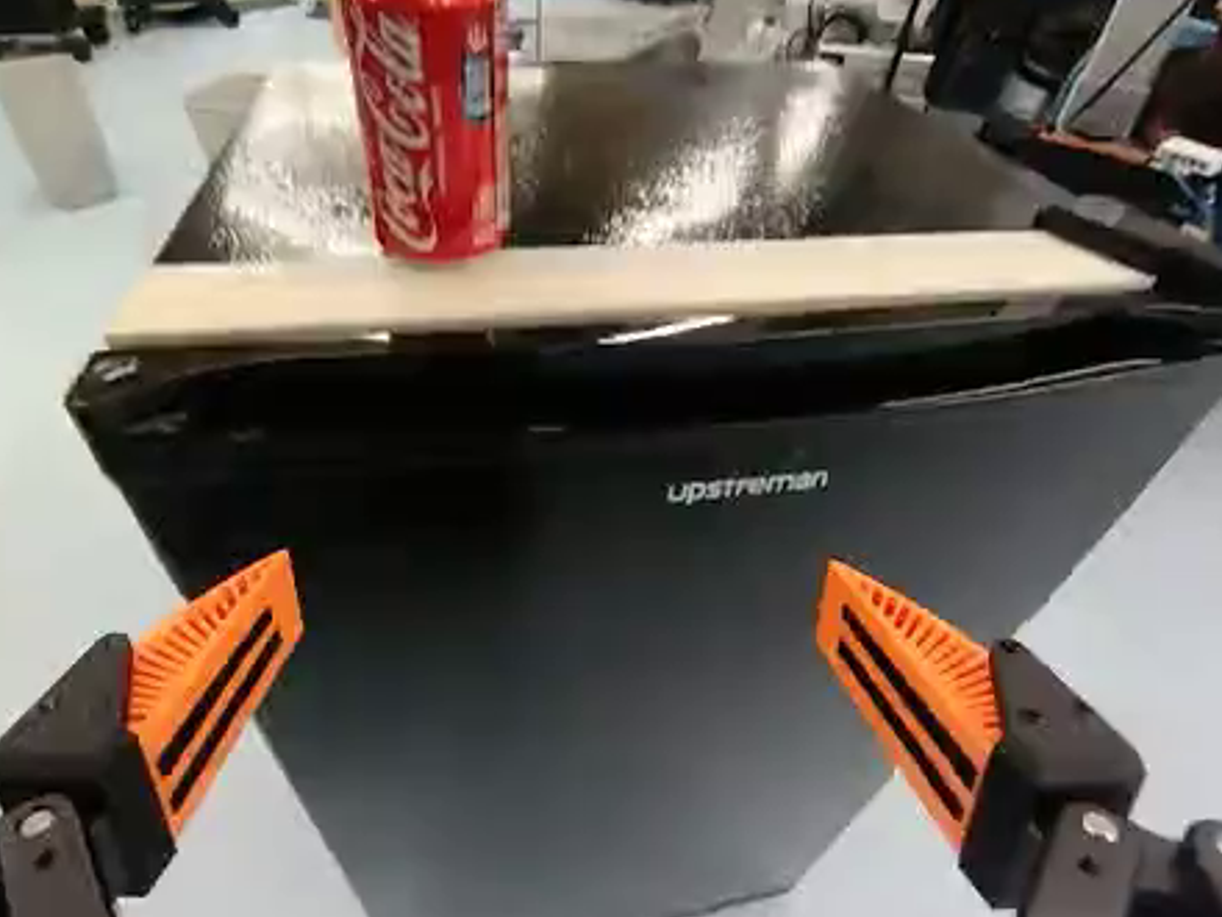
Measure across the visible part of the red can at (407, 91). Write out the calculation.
Physical size ≈ 5.5 cm
Endpoints: (353, 92), (505, 90)
Size in pixels = √((505 - 353)² + (92 - 90)²) = 152 px
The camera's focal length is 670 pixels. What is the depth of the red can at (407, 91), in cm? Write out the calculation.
Distance = focal length × physical size / size in pixels = 670 × 5.5 / 152 = 24.2 cm
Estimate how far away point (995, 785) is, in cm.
11.1
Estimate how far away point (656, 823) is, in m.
0.533
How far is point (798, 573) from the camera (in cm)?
32.6
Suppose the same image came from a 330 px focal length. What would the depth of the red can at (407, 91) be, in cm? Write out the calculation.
Distance = focal length × physical size / size in pixels = 330 × 5.5 / 152 = 11.9 cm
